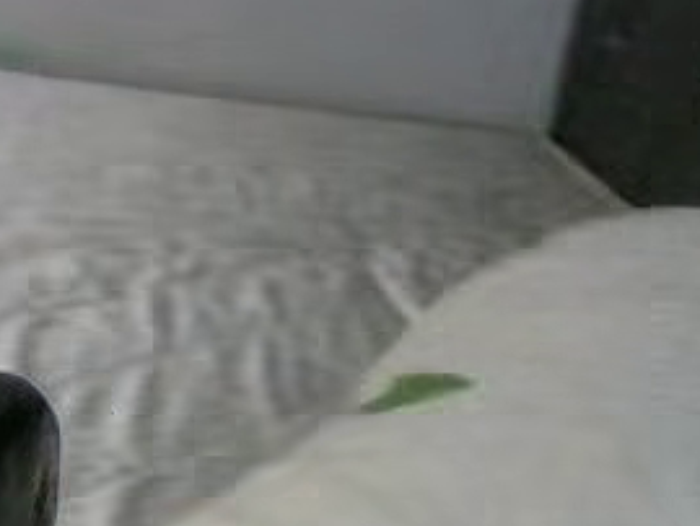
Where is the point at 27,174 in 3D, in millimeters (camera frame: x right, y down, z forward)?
(-290, -77, 946)

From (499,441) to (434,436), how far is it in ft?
0.075

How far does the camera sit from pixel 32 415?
9.5cm

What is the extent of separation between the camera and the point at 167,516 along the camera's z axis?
0.494 metres

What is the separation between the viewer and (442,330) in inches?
16.58

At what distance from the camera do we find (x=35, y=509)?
0.316 ft

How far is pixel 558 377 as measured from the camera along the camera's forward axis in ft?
1.143

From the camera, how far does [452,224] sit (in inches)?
39.73

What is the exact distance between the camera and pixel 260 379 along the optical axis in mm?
648

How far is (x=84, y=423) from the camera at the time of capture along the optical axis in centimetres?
56.2

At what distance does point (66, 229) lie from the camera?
831 mm

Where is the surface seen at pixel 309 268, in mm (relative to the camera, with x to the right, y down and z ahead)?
(-32, 6, 838)

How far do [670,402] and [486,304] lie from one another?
120 mm

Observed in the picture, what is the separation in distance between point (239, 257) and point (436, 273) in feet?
0.536

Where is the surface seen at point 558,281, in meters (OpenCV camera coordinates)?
(0.087, 0.008, 0.441)

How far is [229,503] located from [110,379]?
11.74 inches
